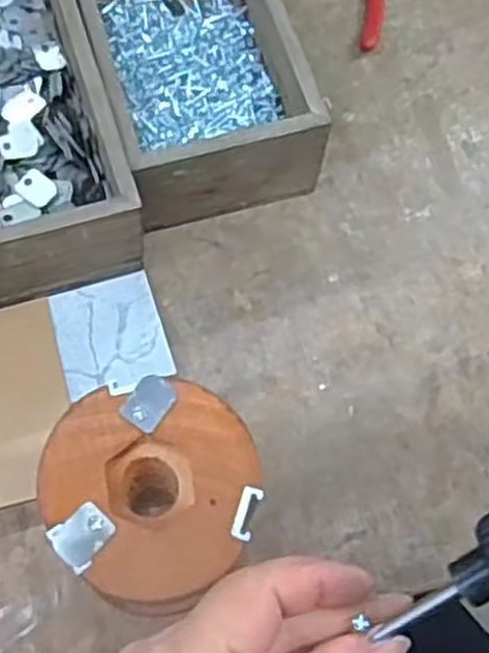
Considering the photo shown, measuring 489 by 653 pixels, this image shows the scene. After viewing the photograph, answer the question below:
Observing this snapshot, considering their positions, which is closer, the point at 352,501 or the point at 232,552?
the point at 232,552

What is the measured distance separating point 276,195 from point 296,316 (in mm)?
65

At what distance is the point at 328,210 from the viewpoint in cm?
44.7

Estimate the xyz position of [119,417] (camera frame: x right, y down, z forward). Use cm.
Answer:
(-4.5, 3.3, 29.6)

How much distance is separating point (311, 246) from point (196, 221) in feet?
0.21

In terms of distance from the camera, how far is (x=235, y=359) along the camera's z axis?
411mm

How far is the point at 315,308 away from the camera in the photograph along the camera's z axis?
42.6cm

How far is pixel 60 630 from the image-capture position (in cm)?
35.8

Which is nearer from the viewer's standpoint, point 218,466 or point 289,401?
point 218,466

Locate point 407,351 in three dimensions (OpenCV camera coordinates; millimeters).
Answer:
(81, 12, 418)

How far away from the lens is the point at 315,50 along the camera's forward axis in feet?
1.60

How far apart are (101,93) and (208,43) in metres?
0.10

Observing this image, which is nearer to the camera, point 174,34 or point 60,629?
point 60,629

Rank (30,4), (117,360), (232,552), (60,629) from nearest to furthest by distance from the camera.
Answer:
(232,552), (60,629), (117,360), (30,4)

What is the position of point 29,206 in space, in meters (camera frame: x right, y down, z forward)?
(-0.103, -0.057, 0.387)

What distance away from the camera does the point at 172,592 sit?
10.90 inches

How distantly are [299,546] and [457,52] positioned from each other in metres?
0.30

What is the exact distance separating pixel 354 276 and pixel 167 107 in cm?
13.3

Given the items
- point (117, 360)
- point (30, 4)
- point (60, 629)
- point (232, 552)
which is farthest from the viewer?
point (30, 4)

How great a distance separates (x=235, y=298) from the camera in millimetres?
424

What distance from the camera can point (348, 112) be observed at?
18.56 inches

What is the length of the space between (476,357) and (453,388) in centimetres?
2.1

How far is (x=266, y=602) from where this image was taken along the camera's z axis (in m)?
0.23
